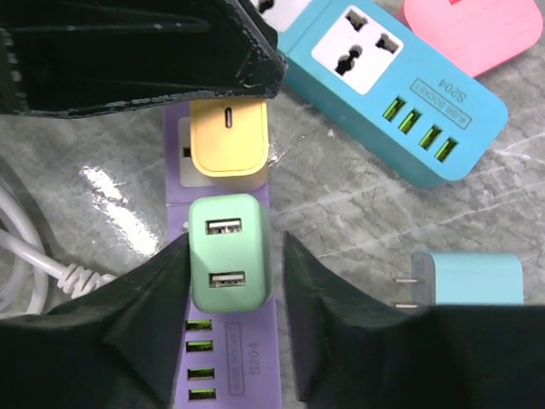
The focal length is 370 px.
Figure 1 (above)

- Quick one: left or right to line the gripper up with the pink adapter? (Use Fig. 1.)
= right
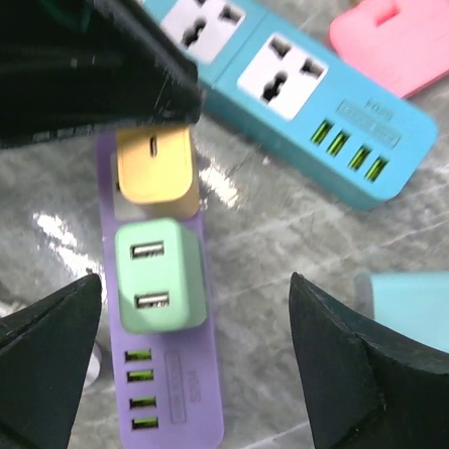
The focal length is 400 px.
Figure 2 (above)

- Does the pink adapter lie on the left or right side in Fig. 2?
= right
